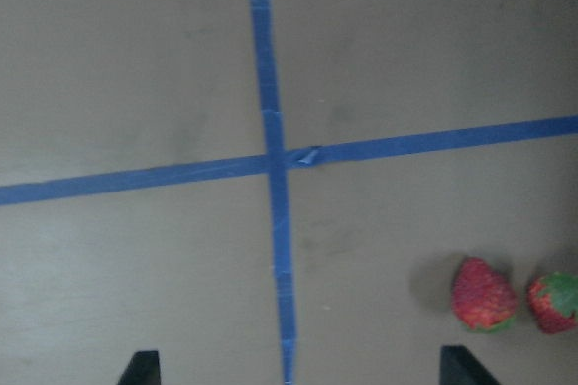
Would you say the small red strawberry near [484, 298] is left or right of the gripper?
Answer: Looks like right.
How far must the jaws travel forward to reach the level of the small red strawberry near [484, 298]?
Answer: Still 8 centimeters.
